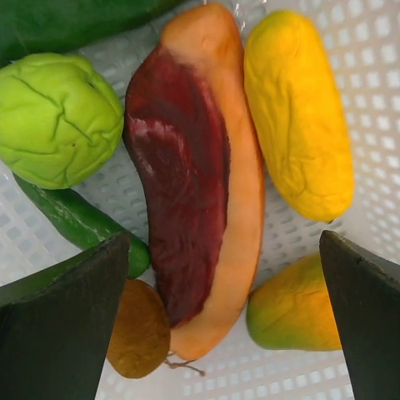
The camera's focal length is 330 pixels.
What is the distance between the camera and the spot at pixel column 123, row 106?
20.7 cm
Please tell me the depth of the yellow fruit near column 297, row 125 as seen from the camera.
15.4 cm
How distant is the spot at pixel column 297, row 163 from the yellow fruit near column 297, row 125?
2.0 cm
